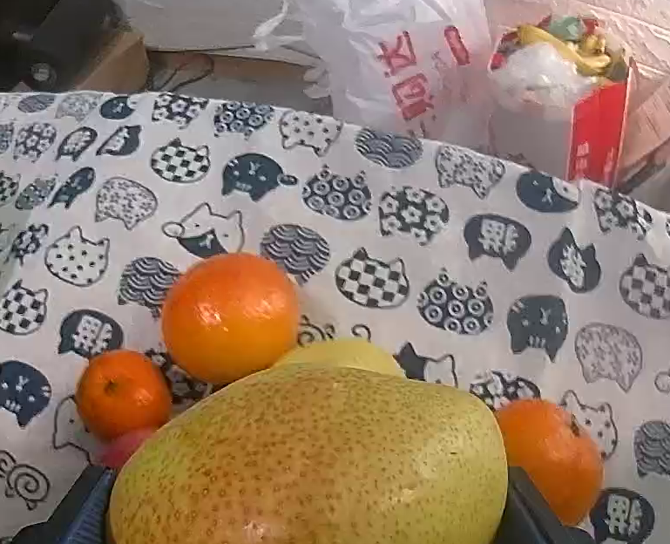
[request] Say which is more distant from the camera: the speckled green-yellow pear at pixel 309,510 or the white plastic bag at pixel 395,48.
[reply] the white plastic bag
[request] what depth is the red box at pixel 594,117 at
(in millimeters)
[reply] around 578 mm
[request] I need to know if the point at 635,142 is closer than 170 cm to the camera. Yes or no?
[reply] yes
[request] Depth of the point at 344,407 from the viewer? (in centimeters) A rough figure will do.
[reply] around 9 cm
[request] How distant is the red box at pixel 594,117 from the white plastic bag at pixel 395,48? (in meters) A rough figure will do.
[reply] around 0.27 m
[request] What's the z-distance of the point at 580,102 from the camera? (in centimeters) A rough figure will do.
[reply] around 55 cm
